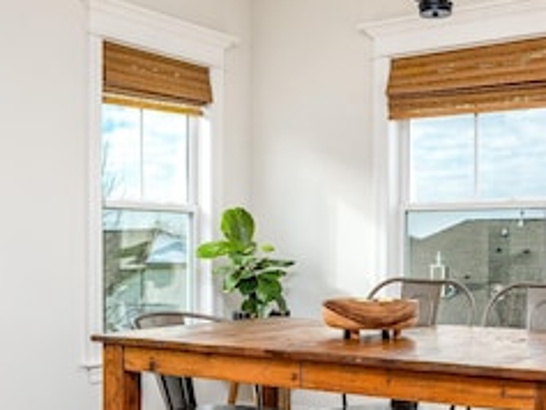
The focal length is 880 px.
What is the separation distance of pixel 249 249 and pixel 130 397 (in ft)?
6.82

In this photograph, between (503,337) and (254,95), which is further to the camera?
(254,95)

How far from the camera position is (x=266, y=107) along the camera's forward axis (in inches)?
212

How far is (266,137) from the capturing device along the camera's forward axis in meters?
5.37

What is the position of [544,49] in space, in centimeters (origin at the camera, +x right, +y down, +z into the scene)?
(133, -75, 426)

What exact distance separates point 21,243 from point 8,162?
37 centimetres

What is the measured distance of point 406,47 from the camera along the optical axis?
15.6 ft

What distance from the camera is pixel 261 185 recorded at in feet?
17.7

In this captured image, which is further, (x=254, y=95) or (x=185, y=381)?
(x=254, y=95)

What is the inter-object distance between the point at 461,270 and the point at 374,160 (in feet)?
2.59

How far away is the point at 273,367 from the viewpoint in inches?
101

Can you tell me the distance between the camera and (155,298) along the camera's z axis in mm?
4877

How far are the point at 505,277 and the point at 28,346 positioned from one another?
238cm

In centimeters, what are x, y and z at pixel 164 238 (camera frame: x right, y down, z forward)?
(-60, 19, 496)

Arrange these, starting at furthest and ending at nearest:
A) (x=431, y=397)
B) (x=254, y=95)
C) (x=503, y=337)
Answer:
(x=254, y=95) > (x=503, y=337) > (x=431, y=397)

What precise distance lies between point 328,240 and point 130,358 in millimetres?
2393

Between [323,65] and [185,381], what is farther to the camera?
[323,65]

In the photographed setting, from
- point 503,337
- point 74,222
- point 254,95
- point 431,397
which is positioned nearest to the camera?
point 431,397

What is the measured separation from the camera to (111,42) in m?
4.56

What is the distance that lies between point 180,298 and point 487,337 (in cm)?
251

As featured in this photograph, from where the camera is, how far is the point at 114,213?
183 inches

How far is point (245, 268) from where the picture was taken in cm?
485

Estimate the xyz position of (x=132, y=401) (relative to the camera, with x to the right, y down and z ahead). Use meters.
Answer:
(-0.46, 0.64, 2.85)
